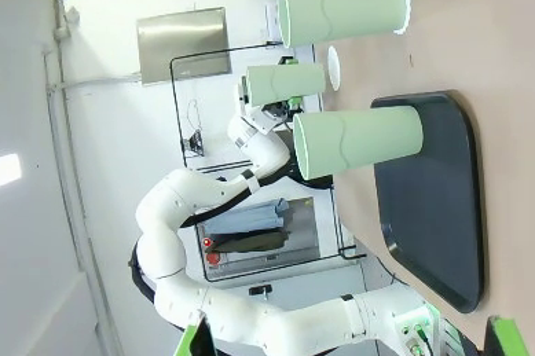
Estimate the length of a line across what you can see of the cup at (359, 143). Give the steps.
Real size ≈ 6.8 cm
Endpoints: (352, 111), (364, 163)
Apparent size = √((364 − 352)² + (163 − 111)²) = 53 px
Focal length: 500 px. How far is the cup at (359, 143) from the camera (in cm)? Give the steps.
Distance from the camera = focal length × real size ÷ apparent size = 500 × 6.8 ÷ 53 = 64.2 cm
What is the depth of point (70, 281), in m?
3.579
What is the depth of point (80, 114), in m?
3.898
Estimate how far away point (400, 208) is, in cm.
76.8
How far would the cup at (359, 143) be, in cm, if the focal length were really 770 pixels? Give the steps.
Distance from the camera = focal length × real size ÷ apparent size = 770 × 6.8 ÷ 53 = 98.8 cm
